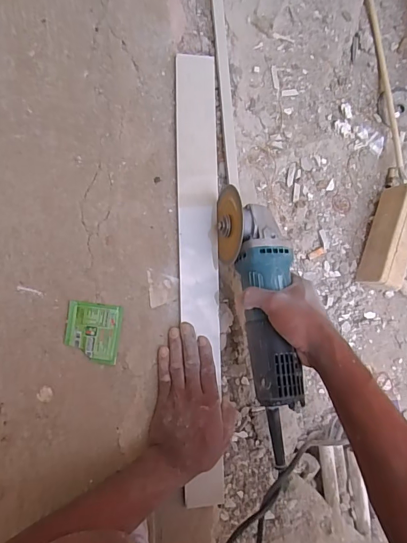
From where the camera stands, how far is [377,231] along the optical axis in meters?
0.597

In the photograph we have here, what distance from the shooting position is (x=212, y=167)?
531 millimetres

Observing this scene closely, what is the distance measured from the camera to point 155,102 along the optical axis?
1.759 ft

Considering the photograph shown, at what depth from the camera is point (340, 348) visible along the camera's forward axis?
40.2 centimetres

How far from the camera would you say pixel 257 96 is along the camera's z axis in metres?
0.611

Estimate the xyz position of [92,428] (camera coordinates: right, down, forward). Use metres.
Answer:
(-0.142, 0.201, 0.501)

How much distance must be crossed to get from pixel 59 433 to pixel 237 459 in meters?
0.240

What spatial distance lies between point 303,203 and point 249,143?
12.6 cm

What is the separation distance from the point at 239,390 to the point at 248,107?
1.403 ft

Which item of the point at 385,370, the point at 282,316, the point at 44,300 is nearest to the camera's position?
the point at 282,316

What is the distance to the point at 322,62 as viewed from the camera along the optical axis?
63.8 centimetres

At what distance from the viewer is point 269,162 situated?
0.598m

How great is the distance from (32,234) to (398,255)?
50.8 centimetres

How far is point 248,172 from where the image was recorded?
1.957 feet

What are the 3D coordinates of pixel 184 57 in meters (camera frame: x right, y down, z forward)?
(-0.027, -0.294, 0.538)

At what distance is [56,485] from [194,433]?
195 mm

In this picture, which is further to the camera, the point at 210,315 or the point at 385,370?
the point at 385,370

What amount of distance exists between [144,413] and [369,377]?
11.05 inches

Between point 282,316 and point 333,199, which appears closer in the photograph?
point 282,316

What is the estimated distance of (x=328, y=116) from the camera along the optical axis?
0.631 metres

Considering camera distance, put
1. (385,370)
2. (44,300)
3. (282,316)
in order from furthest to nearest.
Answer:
(385,370) > (44,300) > (282,316)

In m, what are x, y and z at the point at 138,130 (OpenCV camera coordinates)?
(-0.088, -0.191, 0.531)

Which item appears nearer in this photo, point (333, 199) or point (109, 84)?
point (109, 84)
